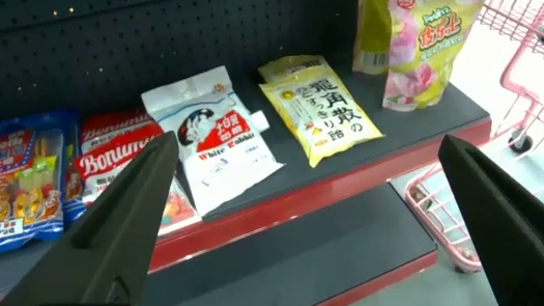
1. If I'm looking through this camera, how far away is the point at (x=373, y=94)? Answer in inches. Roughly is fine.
24 in
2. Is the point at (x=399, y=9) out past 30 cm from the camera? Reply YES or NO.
YES
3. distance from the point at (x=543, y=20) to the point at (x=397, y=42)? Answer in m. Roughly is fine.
0.27 m
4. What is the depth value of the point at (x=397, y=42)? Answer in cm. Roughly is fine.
50 cm
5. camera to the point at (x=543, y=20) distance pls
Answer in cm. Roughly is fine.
55 cm
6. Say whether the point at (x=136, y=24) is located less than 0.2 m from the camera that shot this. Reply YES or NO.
NO
